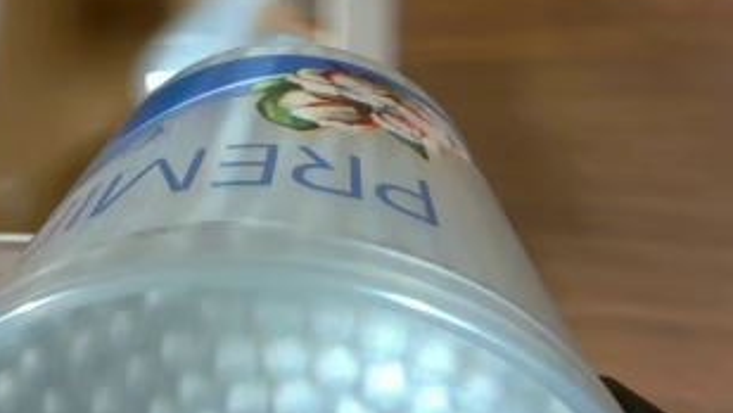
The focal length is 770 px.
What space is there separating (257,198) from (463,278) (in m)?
0.02

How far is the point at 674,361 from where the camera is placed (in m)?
0.35

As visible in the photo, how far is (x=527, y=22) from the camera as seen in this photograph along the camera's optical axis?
38.8 cm

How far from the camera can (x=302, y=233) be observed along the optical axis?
0.07 metres

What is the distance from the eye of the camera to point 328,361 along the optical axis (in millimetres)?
70

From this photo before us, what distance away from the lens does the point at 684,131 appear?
363 mm

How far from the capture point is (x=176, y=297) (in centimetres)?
6.7

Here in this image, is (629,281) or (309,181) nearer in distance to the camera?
(309,181)

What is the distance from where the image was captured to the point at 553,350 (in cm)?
7.3

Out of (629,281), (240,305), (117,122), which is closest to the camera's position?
(240,305)

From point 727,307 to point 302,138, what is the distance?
306 mm

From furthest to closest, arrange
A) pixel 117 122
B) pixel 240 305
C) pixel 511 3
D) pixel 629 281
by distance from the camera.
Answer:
pixel 117 122
pixel 511 3
pixel 629 281
pixel 240 305

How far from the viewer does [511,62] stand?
0.39 meters

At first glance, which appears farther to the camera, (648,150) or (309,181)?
(648,150)

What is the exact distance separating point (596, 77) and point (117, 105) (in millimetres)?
262

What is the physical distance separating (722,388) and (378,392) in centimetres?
31.4

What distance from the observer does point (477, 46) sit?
0.39 meters

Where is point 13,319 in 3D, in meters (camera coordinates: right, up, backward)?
(-0.032, -0.010, -0.067)

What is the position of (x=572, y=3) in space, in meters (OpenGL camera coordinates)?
(0.100, 0.100, -0.384)

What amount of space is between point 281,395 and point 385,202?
0.02 meters

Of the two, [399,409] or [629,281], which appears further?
[629,281]

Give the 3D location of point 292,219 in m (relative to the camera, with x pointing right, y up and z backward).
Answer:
(-0.007, -0.001, -0.071)
